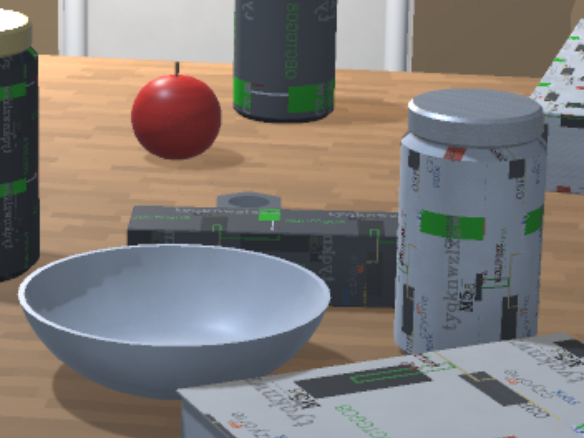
What is the depth value of the bowl at pixel column 173, row 311?
A: 201.9 centimeters
B: 365.8 centimeters
C: 111.5 centimeters
-> C
Give me the range from the camera to the jar at pixel column 470, row 219.
A: 179.8 centimeters
B: 105.1 centimeters
-> B
what depth is the surface at column 88, row 342 at
A: 46.4 centimeters
B: 212.6 centimeters
C: 99.3 centimeters
-> C
How far from the camera would you say the surface at column 52, row 194 is?
A: 136.0 centimeters
B: 90.4 centimeters
-> A
